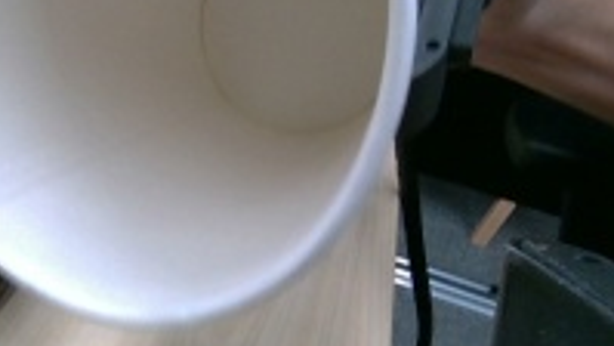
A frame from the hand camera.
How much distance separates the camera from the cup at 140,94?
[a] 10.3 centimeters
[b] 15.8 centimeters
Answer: b
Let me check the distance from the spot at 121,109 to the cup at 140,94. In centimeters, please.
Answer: 0.8 centimeters
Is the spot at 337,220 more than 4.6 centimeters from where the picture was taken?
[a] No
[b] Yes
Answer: b
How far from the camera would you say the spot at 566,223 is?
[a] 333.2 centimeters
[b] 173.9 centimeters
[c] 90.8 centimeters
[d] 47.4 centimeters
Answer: d
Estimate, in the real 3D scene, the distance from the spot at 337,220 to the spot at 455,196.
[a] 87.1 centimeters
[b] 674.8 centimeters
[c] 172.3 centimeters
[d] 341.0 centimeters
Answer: c
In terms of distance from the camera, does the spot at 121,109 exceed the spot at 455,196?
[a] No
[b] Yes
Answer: a
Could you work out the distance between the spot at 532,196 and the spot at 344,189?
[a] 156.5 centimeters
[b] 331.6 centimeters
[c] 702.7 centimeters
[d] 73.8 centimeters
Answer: a
